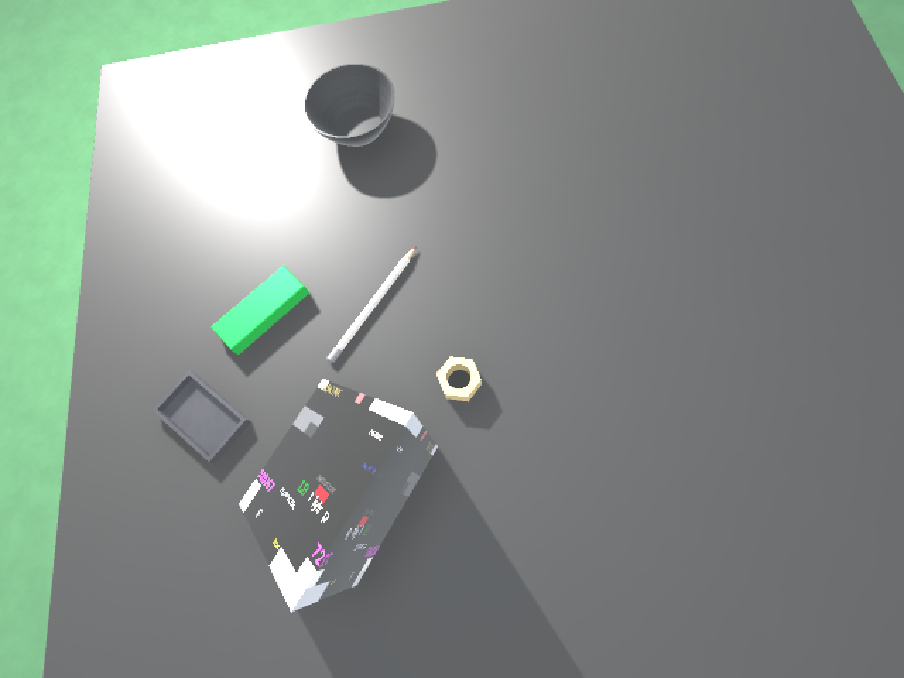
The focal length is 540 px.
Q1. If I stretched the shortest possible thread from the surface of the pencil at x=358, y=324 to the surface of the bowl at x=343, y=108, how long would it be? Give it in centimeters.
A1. Around 11.6 centimeters.

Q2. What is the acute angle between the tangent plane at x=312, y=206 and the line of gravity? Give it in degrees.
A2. Around 90°.

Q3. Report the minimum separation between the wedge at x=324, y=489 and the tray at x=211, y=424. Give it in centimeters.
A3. Around 3.2 centimeters.

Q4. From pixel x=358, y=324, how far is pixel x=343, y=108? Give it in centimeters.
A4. Around 24.2 centimeters.

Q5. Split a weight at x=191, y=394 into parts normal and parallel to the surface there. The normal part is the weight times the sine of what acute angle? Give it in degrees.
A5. Around 89°.

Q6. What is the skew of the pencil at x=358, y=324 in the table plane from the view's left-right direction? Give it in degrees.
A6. Around 56°.

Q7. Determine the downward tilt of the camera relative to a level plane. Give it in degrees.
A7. Around 70°.

